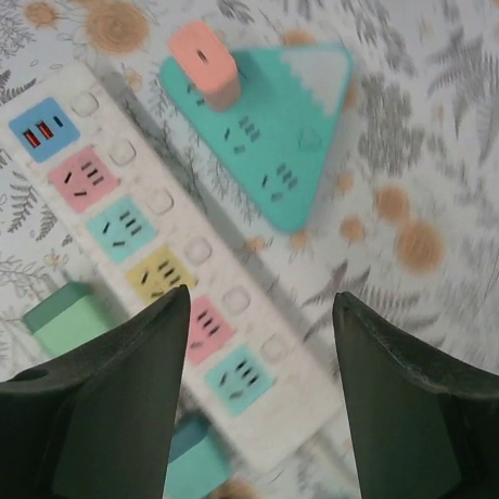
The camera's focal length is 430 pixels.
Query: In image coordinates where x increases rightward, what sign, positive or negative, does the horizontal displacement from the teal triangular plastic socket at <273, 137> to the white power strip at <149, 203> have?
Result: negative
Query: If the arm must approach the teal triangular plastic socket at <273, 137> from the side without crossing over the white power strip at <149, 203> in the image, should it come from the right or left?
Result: right
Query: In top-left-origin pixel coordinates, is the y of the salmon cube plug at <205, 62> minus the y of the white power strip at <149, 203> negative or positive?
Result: negative
